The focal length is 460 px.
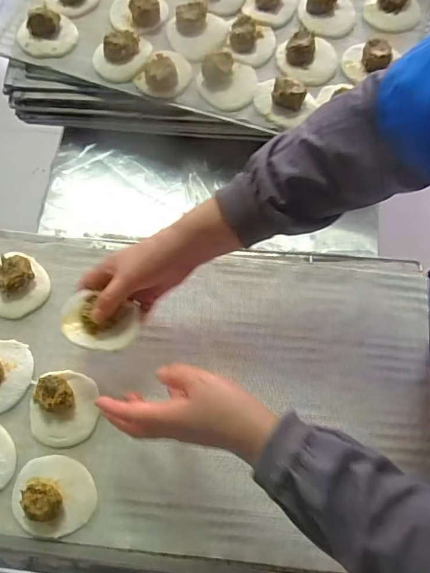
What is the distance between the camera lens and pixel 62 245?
0.635 meters

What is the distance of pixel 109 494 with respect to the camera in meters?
0.496

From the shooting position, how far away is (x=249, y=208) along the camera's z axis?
0.462 metres

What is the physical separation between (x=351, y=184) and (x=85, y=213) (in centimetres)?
42.4

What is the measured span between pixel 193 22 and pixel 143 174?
0.224 m

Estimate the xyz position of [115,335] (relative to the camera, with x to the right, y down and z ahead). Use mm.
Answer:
(-110, 56, 504)

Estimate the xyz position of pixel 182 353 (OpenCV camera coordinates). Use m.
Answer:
(-0.040, 0.085, 0.568)

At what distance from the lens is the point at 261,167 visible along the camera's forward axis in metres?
0.458

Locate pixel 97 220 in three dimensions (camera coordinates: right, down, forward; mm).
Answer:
(-176, -95, 713)

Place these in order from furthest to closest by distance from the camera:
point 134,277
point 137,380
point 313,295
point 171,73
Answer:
point 171,73, point 313,295, point 137,380, point 134,277

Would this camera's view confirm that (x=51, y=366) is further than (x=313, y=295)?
No

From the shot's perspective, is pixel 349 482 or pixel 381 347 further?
pixel 381 347

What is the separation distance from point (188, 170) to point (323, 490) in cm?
57.1

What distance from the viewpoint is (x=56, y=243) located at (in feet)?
2.090

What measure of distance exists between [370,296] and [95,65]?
506 mm

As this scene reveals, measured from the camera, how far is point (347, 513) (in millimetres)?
323

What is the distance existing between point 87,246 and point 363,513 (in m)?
0.476

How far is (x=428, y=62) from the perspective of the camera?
1.179ft

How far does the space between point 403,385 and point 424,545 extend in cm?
28.7

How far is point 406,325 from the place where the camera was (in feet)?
1.986

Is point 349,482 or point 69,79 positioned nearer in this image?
point 349,482

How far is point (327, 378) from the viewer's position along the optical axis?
57.2 centimetres

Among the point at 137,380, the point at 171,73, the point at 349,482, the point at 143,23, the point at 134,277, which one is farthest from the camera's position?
the point at 143,23
